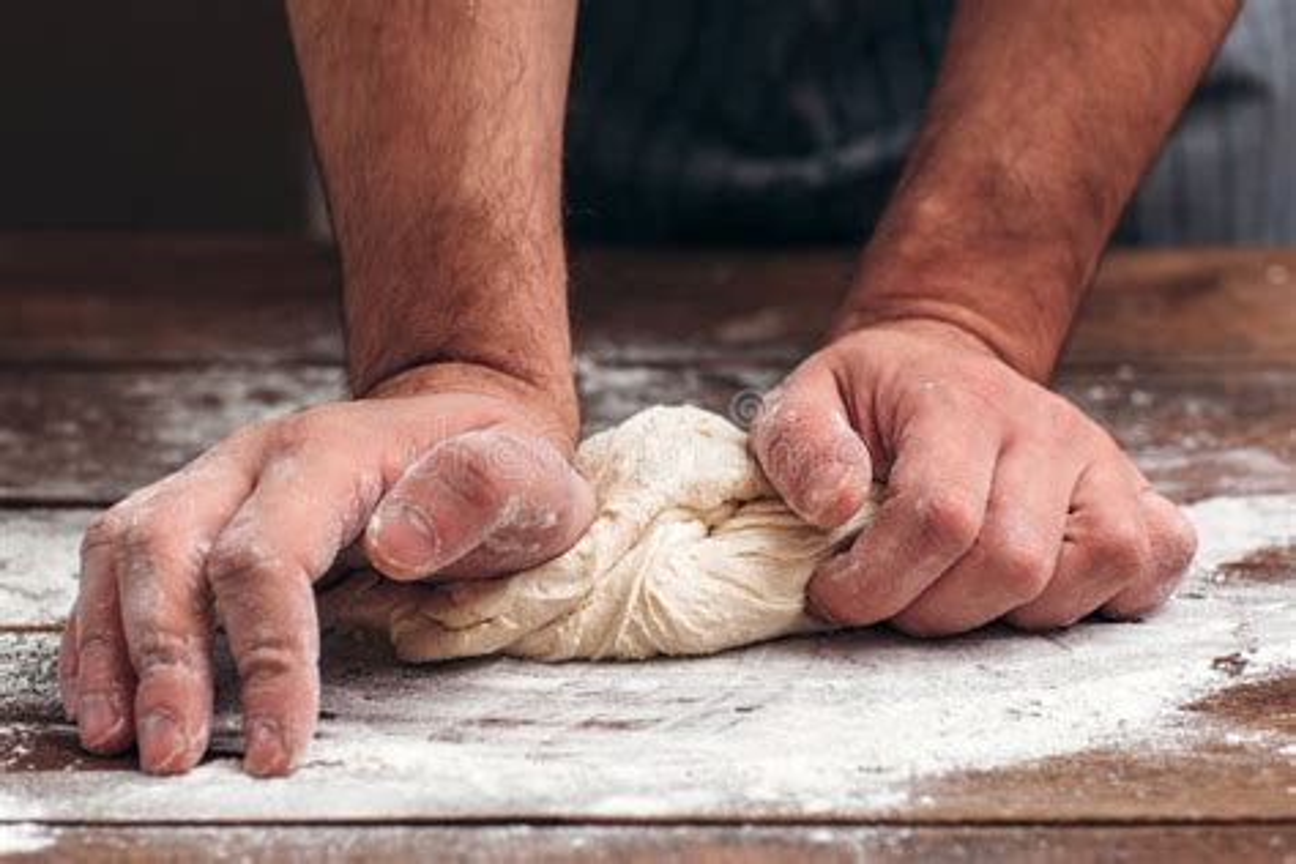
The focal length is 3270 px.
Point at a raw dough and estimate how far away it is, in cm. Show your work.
Position in the image: (630, 561)
Edge pixels: (340, 622), (870, 501)
Size in the image = sqrt((870 - 340)^2 + (622 - 501)^2) = 544 px
True size ≈ 17.0 cm
Distance from the camera = focal length * true size / size in the image = 3270 * 17.0 / 544 = 102.2 cm
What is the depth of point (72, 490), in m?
1.191
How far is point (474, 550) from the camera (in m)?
0.993
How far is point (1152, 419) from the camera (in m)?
1.281
